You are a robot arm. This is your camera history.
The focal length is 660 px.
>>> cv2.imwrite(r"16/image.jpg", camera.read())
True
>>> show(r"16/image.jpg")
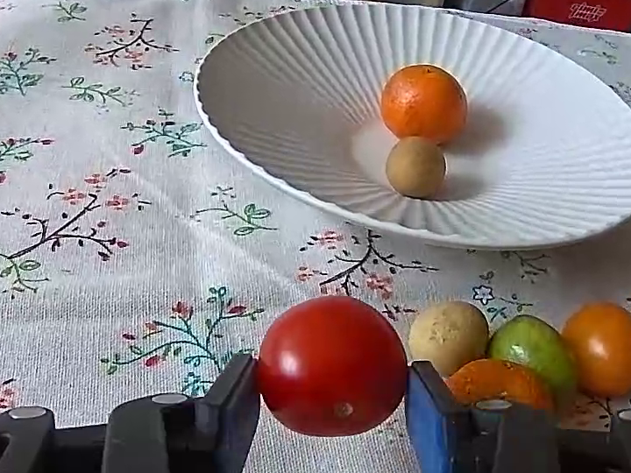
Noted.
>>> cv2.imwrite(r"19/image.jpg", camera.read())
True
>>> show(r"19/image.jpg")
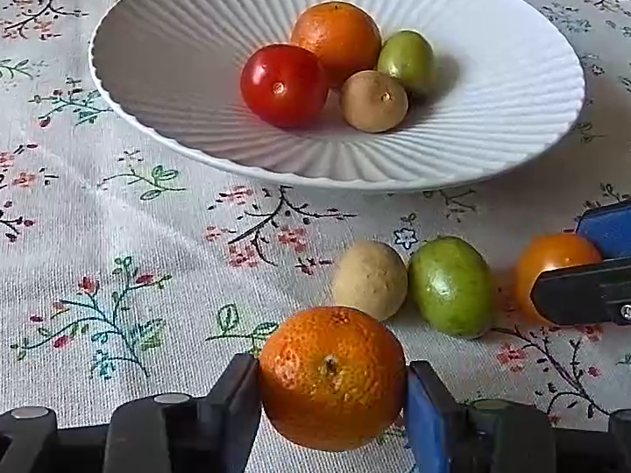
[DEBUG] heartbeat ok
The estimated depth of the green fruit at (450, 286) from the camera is 199 millimetres.
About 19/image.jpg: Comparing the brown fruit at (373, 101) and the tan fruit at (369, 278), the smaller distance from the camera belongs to the tan fruit.
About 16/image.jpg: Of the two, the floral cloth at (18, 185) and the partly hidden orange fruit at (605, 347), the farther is the floral cloth.
